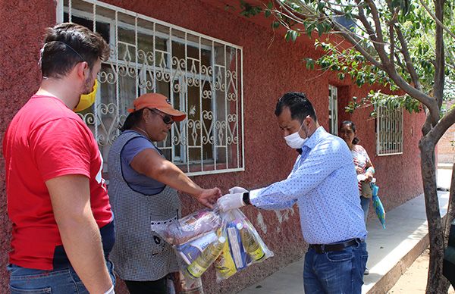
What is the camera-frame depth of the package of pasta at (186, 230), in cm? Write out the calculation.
Edges: (156, 235), (221, 220)
True size across the line of sight ≈ 37.8 cm
Size in pixels = sqrt((221 - 156)^2 + (235 - 220)^2) = 67 px
Focal length ≈ 450 px
Distance from the camera = focal length * true size / size in pixels = 450 * 37.8 / 67 = 253.9 cm
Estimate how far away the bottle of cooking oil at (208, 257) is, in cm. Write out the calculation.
Edges: (225, 238), (189, 275)
True size across the line of sight ≈ 28.7 cm
Size in pixels = sqrt((225 - 189)^2 + (275 - 238)^2) = 52 px
Distance from the camera = focal length * true size / size in pixels = 450 * 28.7 / 52 = 248.4 cm
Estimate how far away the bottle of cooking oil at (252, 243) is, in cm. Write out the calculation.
Edges: (244, 225), (257, 261)
True size across the line of sight ≈ 22.6 cm
Size in pixels = sqrt((257 - 244)^2 + (261 - 225)^2) = 38 px
Distance from the camera = focal length * true size / size in pixels = 450 * 22.6 / 38 = 267.6 cm
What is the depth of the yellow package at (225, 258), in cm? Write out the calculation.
Edges: (225, 239), (235, 273)
True size across the line of sight ≈ 20.3 cm
Size in pixels = sqrt((235 - 225)^2 + (273 - 239)^2) = 35 px
Distance from the camera = focal length * true size / size in pixels = 450 * 20.3 / 35 = 261.0 cm
